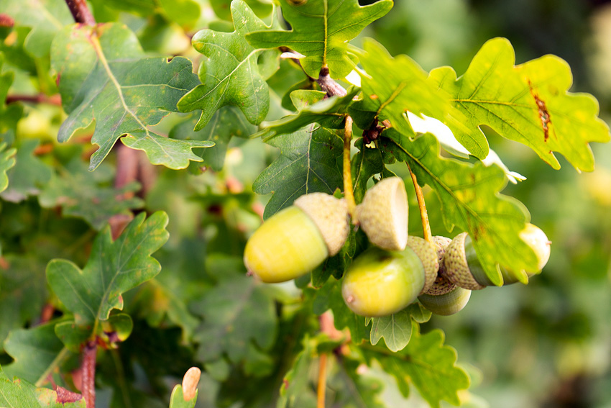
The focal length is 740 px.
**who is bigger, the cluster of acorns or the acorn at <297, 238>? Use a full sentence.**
Comparing the cluster of acorns and the acorn at <297, 238>, the one that measures more along its longest axis is the cluster of acorns.

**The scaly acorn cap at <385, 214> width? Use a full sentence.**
For the scaly acorn cap at <385, 214>, the width is 2 cm.

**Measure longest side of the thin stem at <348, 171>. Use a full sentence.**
The real-world length of the thin stem at <348, 171> comes to approximately 3 cm.

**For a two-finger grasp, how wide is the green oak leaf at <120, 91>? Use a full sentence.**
The physical width of the green oak leaf at <120, 91> comes out to 4 cm.

